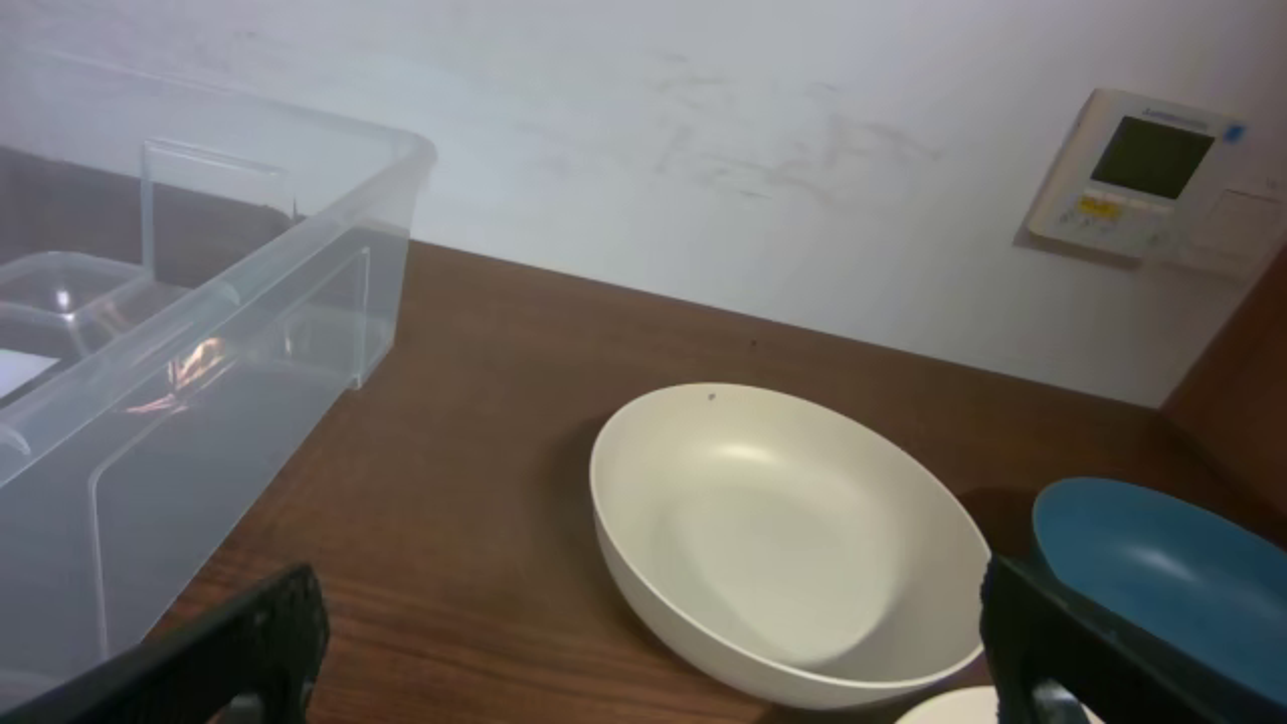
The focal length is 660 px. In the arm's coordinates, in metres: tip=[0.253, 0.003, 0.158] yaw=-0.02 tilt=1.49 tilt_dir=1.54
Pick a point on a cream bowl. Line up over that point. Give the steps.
Cream bowl: pixel (783, 544)
Going straight down, the gripper lands: below the picture
Gap right in the picture ≈ 0.119 m
Gap up in the picture ≈ 0.203 m
Picture right, in the arm's axes = (cos(yaw), sin(yaw)) = (cos(-0.02), sin(-0.02)) = (1.000, -0.020)
Picture up, in the arm's axes = (-sin(yaw), cos(yaw)) = (0.020, 1.000)
Move = gap right × picture right + gap up × picture up = 0.119 × (1.000, -0.020) + 0.203 × (0.020, 1.000) = (0.123, 0.201) m
Target = tip + move = (0.253, 0.003) + (0.123, 0.201) = (0.376, 0.204) m
Length of the move = √(0.123² + 0.201²) = 0.236 m
Lined up to begin with (within 0.02 m)? 0.236 ≥ 0.02, so no
